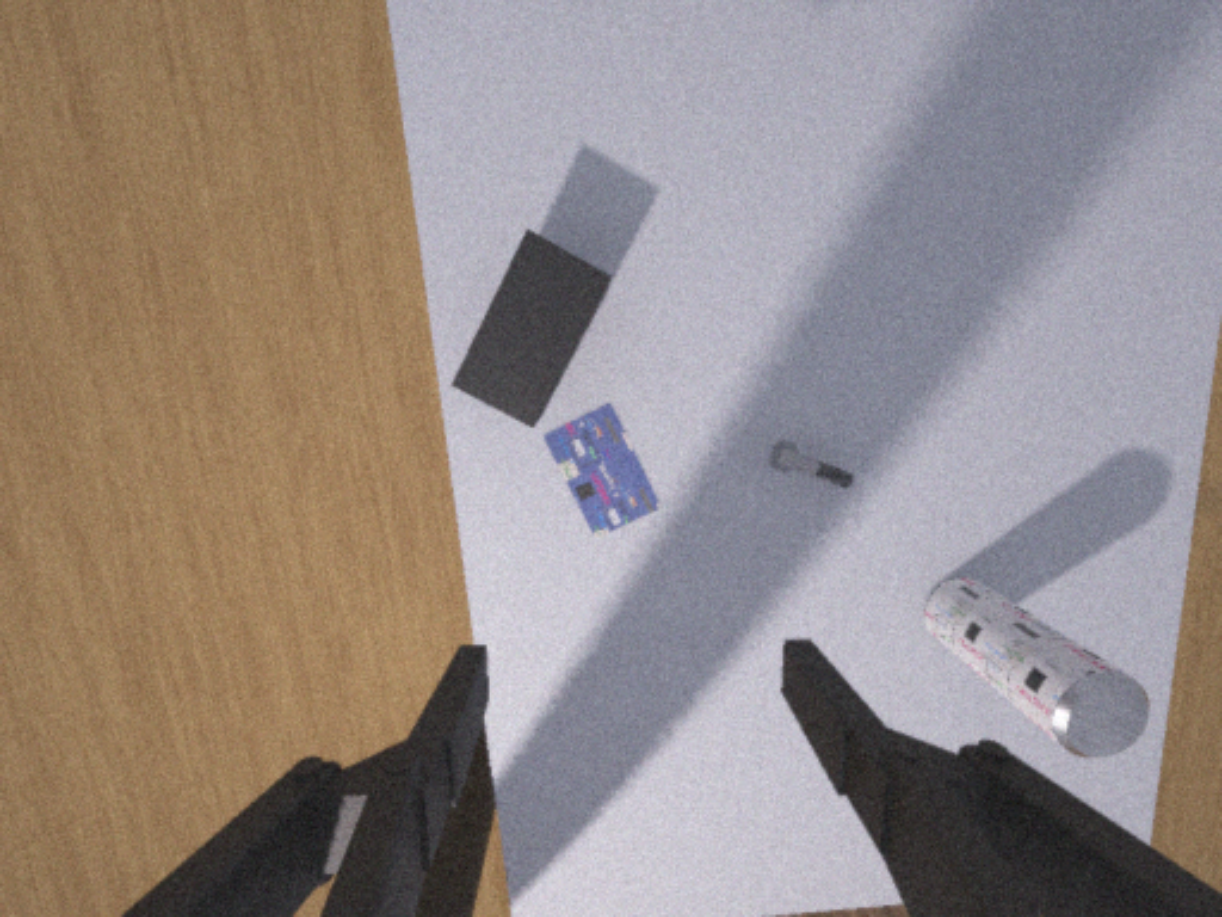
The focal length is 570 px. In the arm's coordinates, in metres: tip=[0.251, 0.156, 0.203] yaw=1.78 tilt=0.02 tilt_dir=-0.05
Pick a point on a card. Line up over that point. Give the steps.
Card: pixel (602, 471)
Where the gripper would land: (610, 456)
Gap right in the image ~ -0.005 m
Gap up in the image ~ -0.010 m
Image right, in the arm's axes = (cos(yaw), sin(yaw)) = (cos(1.78), sin(1.78)) = (-0.208, 0.978)
Image up, in the arm's axes = (-sin(yaw), cos(yaw)) = (-0.978, -0.208)
Move = gap right * image right + gap up * image up = -0.005 * (-0.208, 0.978) + (-0.010) * (-0.978, -0.208) = (0.011, -0.003) m
New position = tip + move = (0.251, 0.156) + (0.011, -0.003) = (0.262, 0.153) m
Distance to move = sqrt(0.011**2 + (-0.003)**2) = 0.011 m
Already lined up (within 0.02 m)? 0.011 < 0.02, so yes
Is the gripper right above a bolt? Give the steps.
Bolt: pixel (807, 464)
Where the gripper would land: (610, 456)
Gap right in the image ~ 0.138 m
Gap up in the image ~ -0.003 m
Image right, in the arm's axes = (cos(yaw), sin(yaw)) = (cos(1.78), sin(1.78)) = (-0.208, 0.978)
Image up, in the arm's axes = (-sin(yaw), cos(yaw)) = (-0.978, -0.208)
Move = gap right * image right + gap up * image up = 0.138 * (-0.208, 0.978) + (-0.003) * (-0.978, -0.208) = (-0.026, 0.136) m
New position = tip + move = (0.251, 0.156) + (-0.026, 0.136) = (0.225, 0.292) m
Distance to move = sqrt((-0.026)**2 + 0.136**2) = 0.138 m
Lined up (within 0.02 m)? 0.138 >= 0.02, so no
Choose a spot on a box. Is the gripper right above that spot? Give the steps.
Box: pixel (531, 330)
Where the gripper would land: (610, 456)
Gap right in the image ~ -0.047 m
Gap up in the image ~ 0.088 m
Image right, in the arm's axes = (cos(yaw), sin(yaw)) = (cos(1.78), sin(1.78)) = (-0.208, 0.978)
Image up, in the arm's axes = (-sin(yaw), cos(yaw)) = (-0.978, -0.208)
Move = gap right * image right + gap up * image up = -0.047 * (-0.208, 0.978) + 0.088 * (-0.978, -0.208) = (-0.076, -0.064) m
New position = tip + move = (0.251, 0.156) + (-0.076, -0.064) = (0.175, 0.092) m
Distance to move = sqrt((-0.076)**2 + (-0.064)**2) = 0.099 m
Lined up (within 0.02 m)? 0.099 >= 0.02, so no
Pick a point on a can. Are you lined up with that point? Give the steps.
Can: pixel (1039, 669)
Where the gripper would land: (610, 456)
Gap right in the image ~ 0.245 m
Gap up in the image ~ -0.104 m
Image right, in the arm's axes = (cos(yaw), sin(yaw)) = (cos(1.78), sin(1.78)) = (-0.208, 0.978)
Image up, in the arm's axes = (-sin(yaw), cos(yaw)) = (-0.978, -0.208)
Move = gap right * image right + gap up * image up = 0.245 * (-0.208, 0.978) + (-0.104) * (-0.978, -0.208) = (0.051, 0.261) m
New position = tip + move = (0.251, 0.156) + (0.051, 0.261) = (0.302, 0.417) m
Distance to move = sqrt(0.051**2 + 0.261**2) = 0.266 m
Lined up (within 0.02 m)? 0.266 >= 0.02, so no
